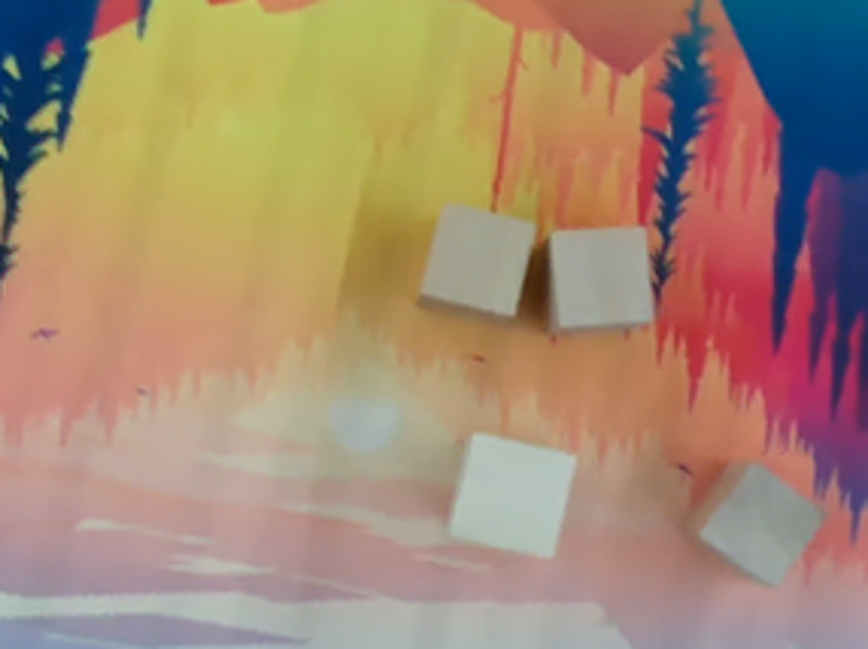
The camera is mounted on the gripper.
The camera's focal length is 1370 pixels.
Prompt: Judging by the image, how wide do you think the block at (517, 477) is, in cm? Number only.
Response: 3.0

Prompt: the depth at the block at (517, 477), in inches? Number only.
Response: 15.1

